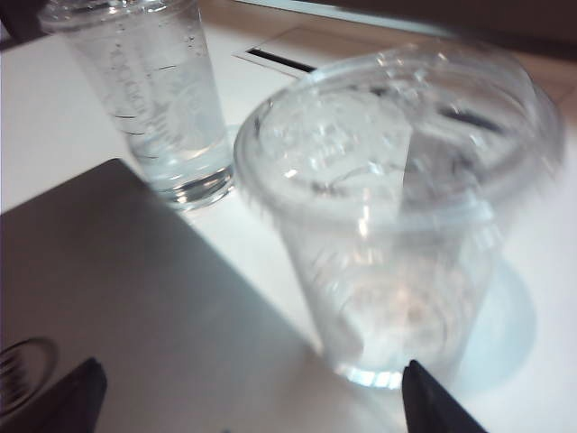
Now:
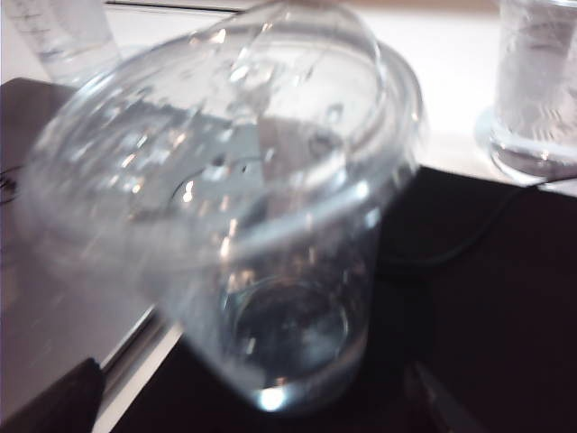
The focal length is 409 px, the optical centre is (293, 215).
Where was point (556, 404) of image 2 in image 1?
out of view
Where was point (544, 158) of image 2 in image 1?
out of view
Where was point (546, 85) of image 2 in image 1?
out of view
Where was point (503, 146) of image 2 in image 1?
out of view
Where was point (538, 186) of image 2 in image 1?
out of view
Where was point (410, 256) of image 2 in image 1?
out of view
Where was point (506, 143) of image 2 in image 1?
out of view
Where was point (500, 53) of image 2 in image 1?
out of view
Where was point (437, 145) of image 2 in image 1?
out of view
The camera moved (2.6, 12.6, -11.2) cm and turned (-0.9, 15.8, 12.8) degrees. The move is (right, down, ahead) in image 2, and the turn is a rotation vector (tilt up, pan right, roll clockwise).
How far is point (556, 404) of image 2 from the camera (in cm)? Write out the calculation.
Match in image 1: out of view, so can't triangulate
Estimated depth ~ 14.9 cm
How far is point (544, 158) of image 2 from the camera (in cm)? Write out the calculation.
Match in image 1: out of view, so can't triangulate
Estimated depth ~ 21.7 cm
